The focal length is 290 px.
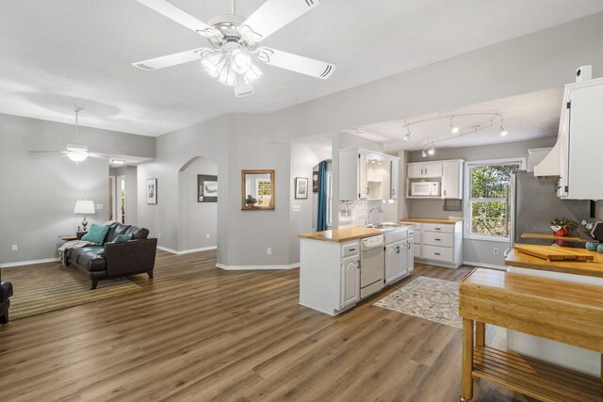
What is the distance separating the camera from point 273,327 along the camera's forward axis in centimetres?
305

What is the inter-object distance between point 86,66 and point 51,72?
597mm

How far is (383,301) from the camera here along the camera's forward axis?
377 cm

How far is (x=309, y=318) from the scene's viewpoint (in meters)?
3.26

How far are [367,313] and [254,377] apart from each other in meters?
1.68

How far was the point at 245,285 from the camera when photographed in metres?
4.43

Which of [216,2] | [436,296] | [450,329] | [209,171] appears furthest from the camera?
[209,171]

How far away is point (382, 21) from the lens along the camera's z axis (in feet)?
8.39

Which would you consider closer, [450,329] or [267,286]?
[450,329]

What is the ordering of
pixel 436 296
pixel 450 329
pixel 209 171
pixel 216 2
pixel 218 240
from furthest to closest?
pixel 209 171 > pixel 218 240 > pixel 436 296 > pixel 450 329 > pixel 216 2

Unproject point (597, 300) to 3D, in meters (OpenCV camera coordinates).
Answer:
(1.65, 0.56, 1.59)

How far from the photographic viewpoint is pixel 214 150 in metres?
5.72

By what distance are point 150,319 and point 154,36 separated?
2.99 metres

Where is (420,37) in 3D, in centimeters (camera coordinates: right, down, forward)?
(117, -161, 282)

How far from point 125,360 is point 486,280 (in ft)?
9.57

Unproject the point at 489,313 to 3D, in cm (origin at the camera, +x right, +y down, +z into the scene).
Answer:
(119, 71, 180)

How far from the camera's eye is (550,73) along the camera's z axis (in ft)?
8.77

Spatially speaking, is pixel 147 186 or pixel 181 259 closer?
pixel 181 259

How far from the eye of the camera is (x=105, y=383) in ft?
6.95

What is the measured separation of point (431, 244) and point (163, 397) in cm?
528

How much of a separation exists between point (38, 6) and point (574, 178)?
14.4 feet

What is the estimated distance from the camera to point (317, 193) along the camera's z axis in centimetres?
700
